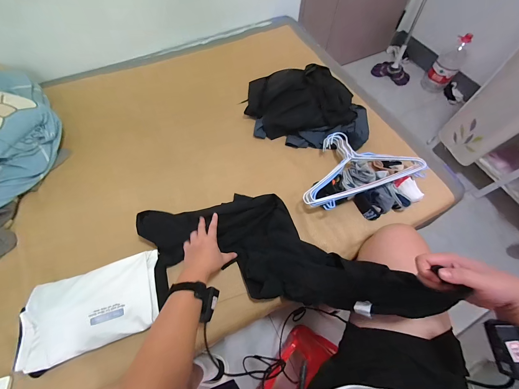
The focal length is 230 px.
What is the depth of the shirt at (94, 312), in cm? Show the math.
Opposite edges: (14, 371), (156, 250)
Physical size ≈ 44.9 cm
Apparent size = √((156 - 14)² + (371 - 250)²) = 187 px
Distance from the camera = focal length × physical size / apparent size = 230 × 44.9 / 187 = 55.2 cm
